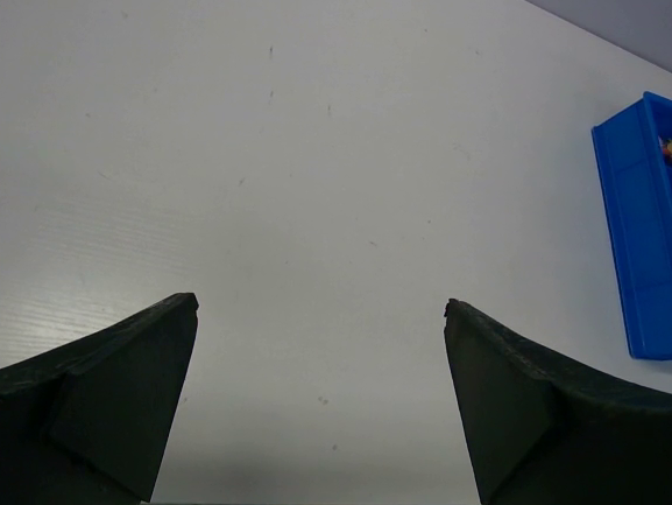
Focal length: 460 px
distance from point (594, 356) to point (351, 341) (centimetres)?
It's about 31.7 centimetres.

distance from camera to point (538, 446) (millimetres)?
Estimated at 78 millimetres.

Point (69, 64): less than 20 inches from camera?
yes

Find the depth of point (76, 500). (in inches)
The depth is 3.3 inches.

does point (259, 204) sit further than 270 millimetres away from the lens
yes

